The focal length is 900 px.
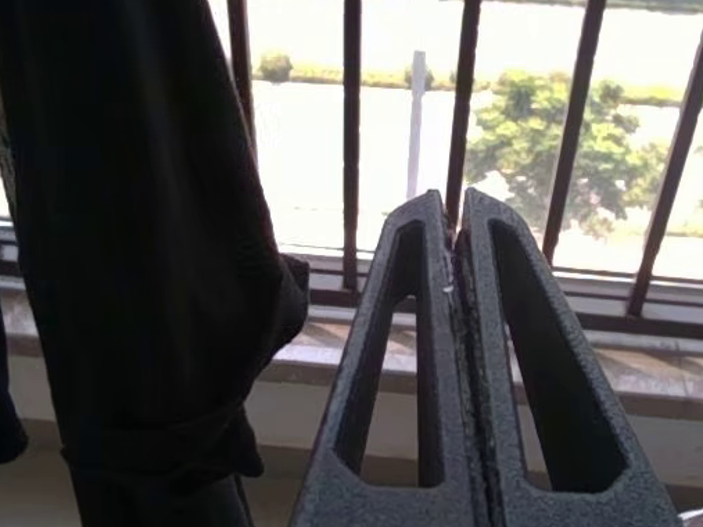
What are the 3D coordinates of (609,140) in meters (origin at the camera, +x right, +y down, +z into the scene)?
(0.310, -0.149, 1.089)

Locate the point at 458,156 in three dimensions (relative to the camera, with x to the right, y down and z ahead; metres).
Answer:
(0.131, -0.135, 1.127)

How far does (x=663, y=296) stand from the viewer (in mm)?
1209

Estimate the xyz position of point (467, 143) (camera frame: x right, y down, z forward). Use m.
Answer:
(0.142, -0.150, 1.122)

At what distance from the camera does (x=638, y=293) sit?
46.53 inches

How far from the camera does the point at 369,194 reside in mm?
1190

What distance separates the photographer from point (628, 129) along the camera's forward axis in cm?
107.3

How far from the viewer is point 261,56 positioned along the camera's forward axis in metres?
1.09

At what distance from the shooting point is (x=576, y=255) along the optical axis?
121.2 centimetres

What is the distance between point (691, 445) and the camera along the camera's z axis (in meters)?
1.25

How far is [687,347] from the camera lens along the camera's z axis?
1.20 metres

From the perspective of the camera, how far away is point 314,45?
106.8 centimetres
